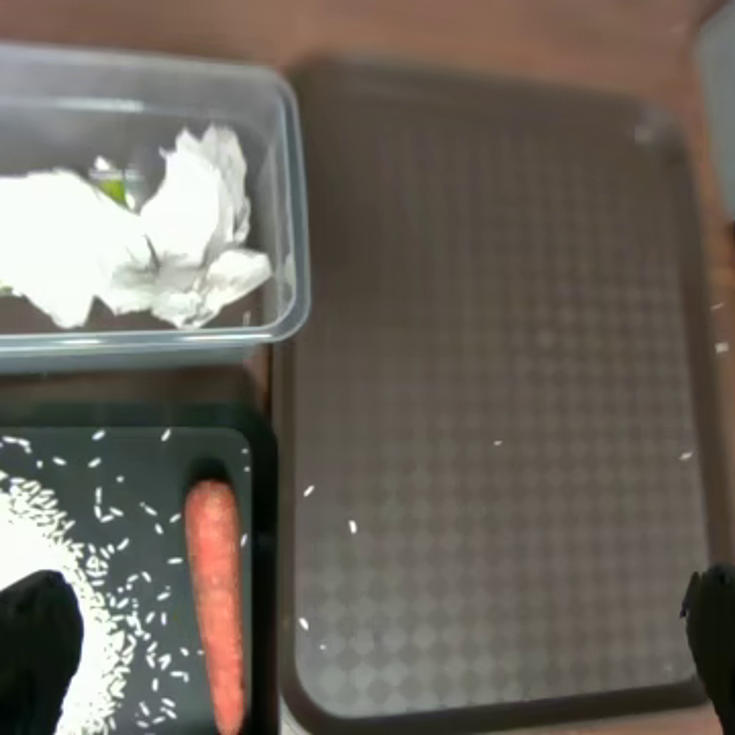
left or right from the gripper to the carrot: Left
the black tray at <221, 446> left-right offset from the gripper axis: 86 mm to the left
forward fingertip travel left to the carrot: 200 mm
